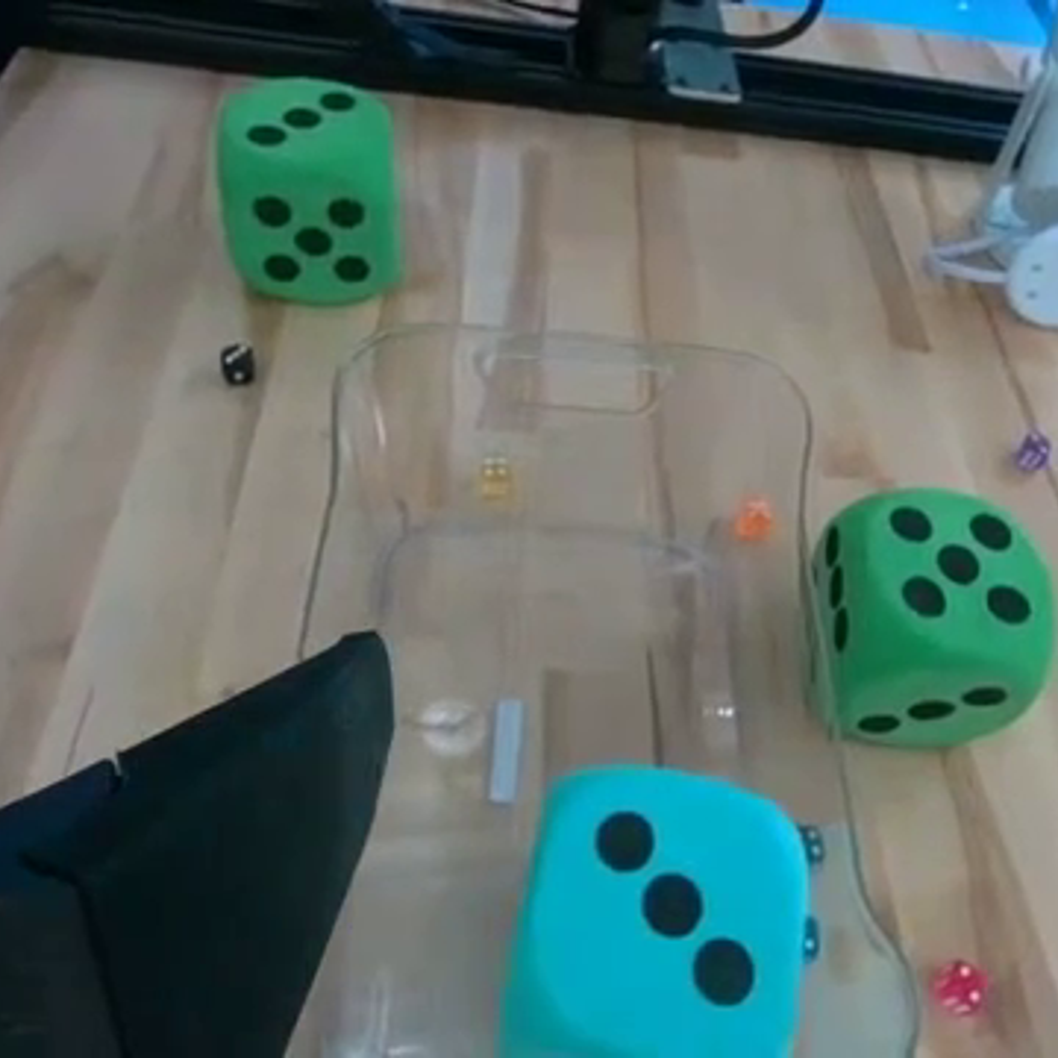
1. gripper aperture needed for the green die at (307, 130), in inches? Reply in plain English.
For the green die at (307, 130), the width is 3.0 inches.
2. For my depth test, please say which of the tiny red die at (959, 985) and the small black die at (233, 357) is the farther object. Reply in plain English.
Between the tiny red die at (959, 985) and the small black die at (233, 357), the greater distance from the camera belongs to the small black die.
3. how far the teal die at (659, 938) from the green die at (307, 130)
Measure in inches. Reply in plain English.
Between the teal die at (659, 938) and the green die at (307, 130), the distance is 15.1 inches.
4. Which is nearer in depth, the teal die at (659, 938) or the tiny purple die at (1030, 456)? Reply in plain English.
Of the teal die at (659, 938) and the tiny purple die at (1030, 456), nearest the camera position is the teal die.
